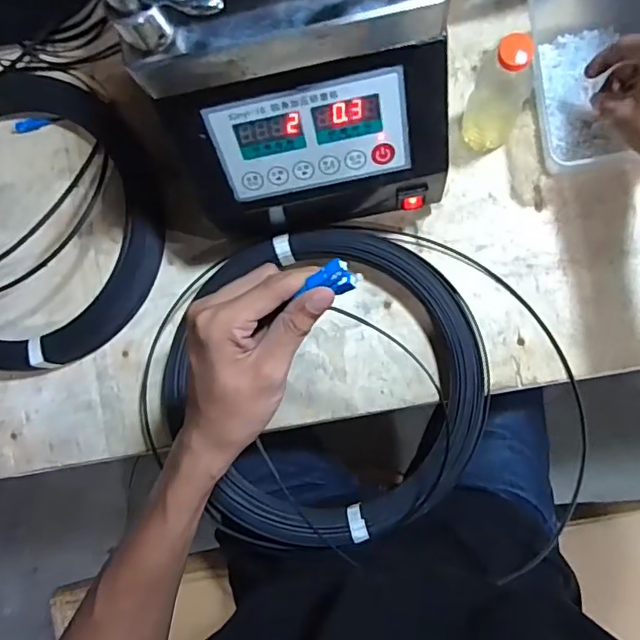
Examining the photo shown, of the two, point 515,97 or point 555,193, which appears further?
point 555,193

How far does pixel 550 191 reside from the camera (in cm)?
56.4

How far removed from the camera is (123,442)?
0.59 m

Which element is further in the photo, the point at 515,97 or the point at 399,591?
the point at 515,97

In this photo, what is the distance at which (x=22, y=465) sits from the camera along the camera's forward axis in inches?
23.72

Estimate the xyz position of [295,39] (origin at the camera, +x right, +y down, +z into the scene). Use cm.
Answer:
(-1.6, -18.5, 37.7)

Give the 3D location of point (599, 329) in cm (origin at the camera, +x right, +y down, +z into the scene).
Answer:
(28.2, 1.0, 54.2)

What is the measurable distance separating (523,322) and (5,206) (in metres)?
0.59

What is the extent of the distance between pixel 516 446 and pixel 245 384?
40.5cm

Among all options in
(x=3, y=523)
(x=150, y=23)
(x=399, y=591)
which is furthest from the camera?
(x=3, y=523)

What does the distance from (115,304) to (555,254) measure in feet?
1.52

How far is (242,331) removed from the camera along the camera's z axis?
0.32 m

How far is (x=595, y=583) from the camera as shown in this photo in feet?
2.06

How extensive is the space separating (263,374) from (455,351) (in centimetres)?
26.0

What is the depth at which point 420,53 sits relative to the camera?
0.40 metres

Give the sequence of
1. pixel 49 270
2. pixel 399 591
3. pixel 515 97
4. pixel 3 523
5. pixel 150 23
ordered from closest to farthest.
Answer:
pixel 150 23 < pixel 399 591 < pixel 515 97 < pixel 49 270 < pixel 3 523

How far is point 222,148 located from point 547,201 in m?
0.33

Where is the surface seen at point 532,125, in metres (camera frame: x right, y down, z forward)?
(0.220, -0.199, 0.571)

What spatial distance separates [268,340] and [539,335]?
33.2cm

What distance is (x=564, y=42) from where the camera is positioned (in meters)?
0.57

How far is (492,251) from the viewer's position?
0.56 meters

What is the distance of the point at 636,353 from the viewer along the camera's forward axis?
532mm

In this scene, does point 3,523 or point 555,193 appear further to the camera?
point 3,523
